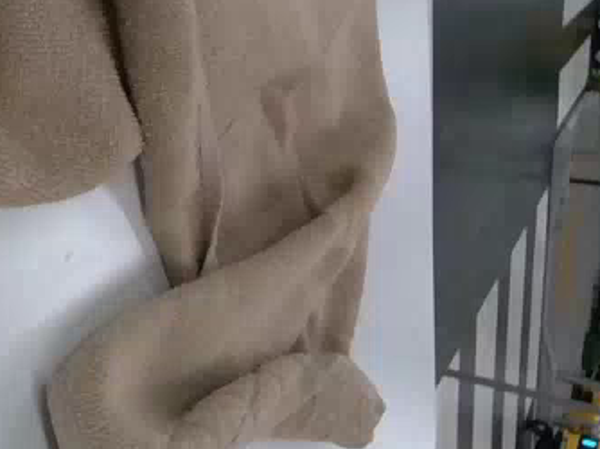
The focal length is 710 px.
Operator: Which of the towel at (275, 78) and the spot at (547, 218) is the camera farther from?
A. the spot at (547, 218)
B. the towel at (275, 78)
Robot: A. the spot at (547, 218)
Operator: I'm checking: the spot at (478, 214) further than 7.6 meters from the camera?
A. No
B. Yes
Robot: A. No
